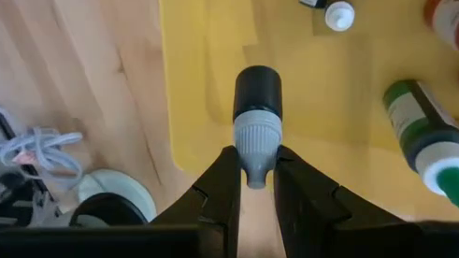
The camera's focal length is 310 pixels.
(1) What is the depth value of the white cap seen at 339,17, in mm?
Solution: Depth: 186 mm.
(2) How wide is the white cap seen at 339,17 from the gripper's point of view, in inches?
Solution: Roughly 0.7 in.
